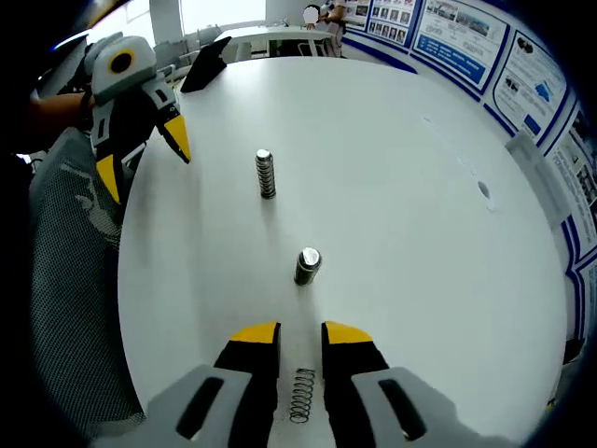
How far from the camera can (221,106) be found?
297 mm

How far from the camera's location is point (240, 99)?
0.310m

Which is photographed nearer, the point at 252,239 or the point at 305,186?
the point at 252,239

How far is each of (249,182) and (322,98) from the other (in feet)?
0.823

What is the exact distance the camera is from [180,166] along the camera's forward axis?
22.2 cm

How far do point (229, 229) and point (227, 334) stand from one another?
3.92 inches

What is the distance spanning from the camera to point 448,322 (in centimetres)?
15.1

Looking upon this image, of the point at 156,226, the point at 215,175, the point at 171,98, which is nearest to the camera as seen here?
the point at 171,98

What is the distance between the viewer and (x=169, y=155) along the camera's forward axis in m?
0.233

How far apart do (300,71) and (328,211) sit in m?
0.458

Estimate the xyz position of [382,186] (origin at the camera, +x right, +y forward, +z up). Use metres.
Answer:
(0.099, 0.223, 0.055)

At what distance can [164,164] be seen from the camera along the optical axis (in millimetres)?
224

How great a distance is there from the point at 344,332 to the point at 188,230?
0.176m

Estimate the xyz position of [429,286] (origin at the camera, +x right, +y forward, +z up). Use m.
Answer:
(0.133, 0.169, -0.057)

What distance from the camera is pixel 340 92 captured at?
34.2 cm

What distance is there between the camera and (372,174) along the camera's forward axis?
231 mm

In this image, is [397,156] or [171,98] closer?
[171,98]

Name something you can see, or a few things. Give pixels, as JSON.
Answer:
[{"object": "grey mesh office chair", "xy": [65, 280]}]
